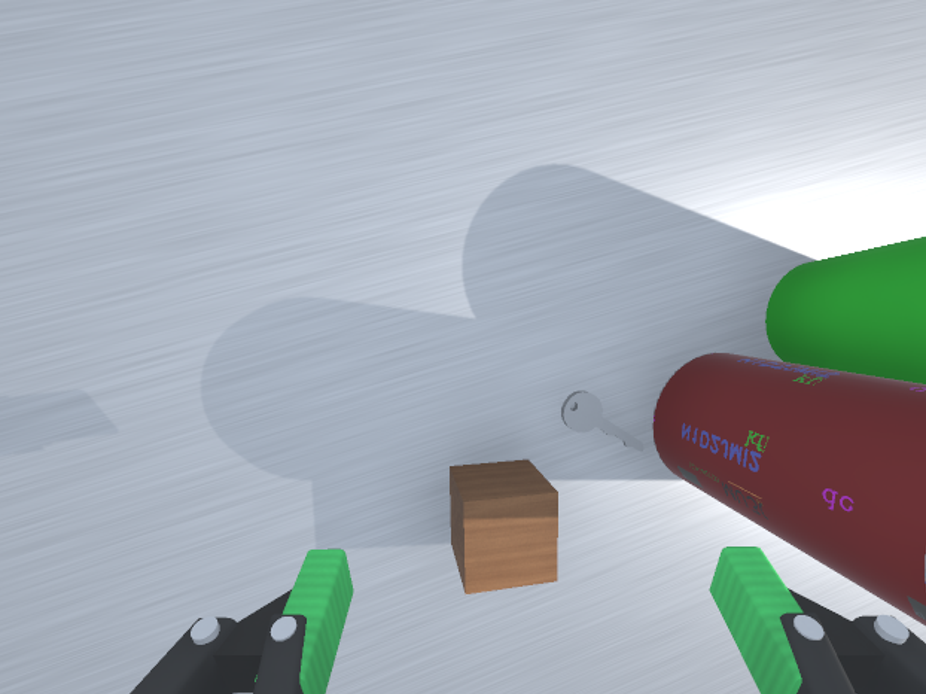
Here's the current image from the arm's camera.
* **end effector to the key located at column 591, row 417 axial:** 10.5cm
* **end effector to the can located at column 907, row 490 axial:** 1.5cm
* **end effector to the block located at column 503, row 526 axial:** 5.3cm
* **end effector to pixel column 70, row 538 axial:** 5.3cm
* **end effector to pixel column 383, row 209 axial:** 11.9cm
